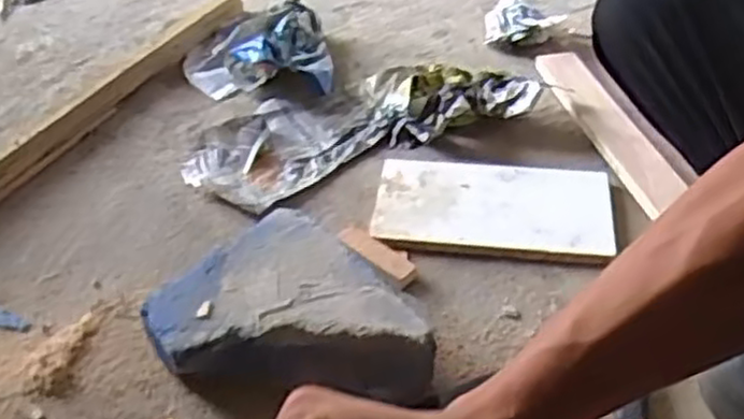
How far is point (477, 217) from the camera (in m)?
0.90
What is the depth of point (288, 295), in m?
0.75
